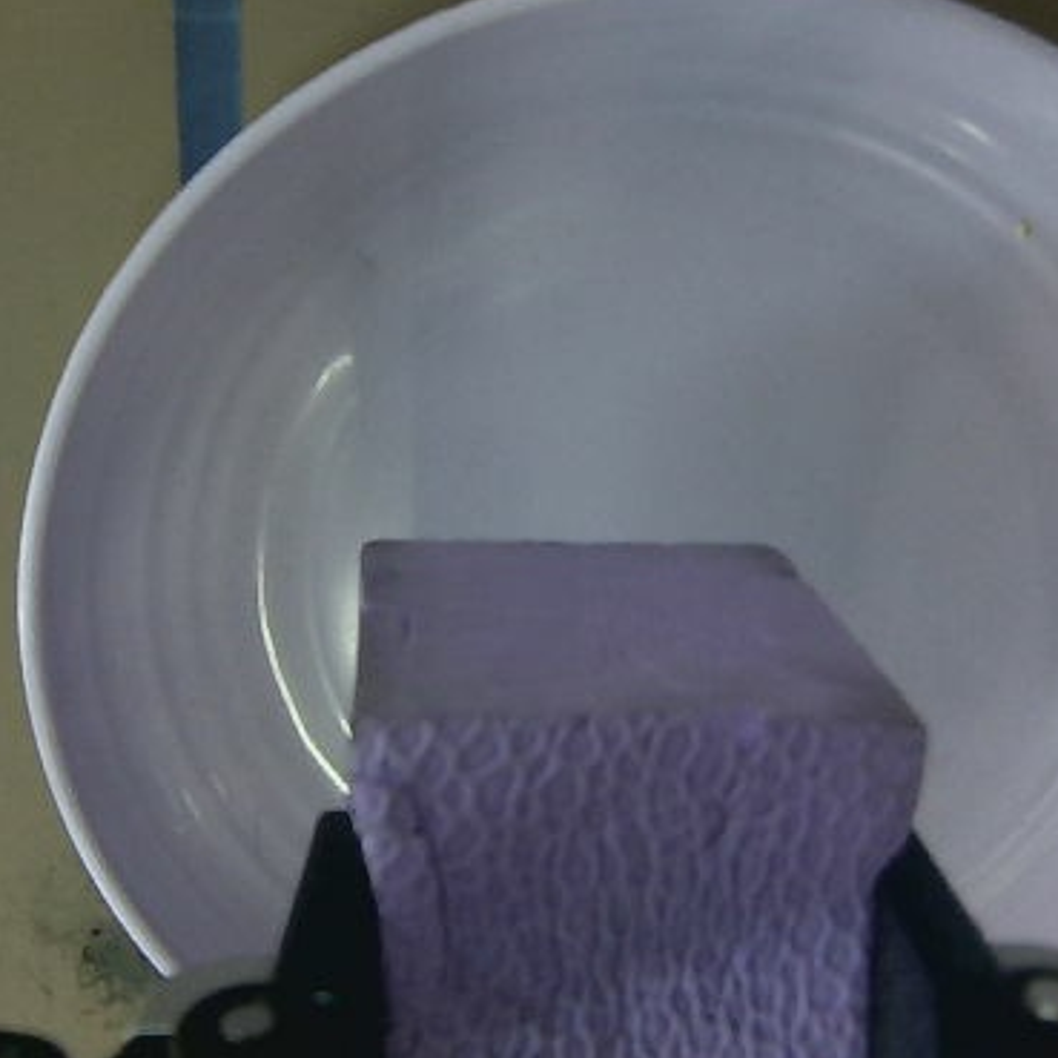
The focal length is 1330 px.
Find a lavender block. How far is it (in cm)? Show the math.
Position in the image: (637, 769)
Edges: (354, 814), (910, 814)
Size in the image = 910 - 354 = 556 px
Physical size: about 5.4 cm
Distance = focal length * physical size / size in the image = 1330 * 5.4 / 556 = 12.9 cm
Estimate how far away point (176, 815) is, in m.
0.217
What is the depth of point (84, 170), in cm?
20.6
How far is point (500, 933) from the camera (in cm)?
12.8
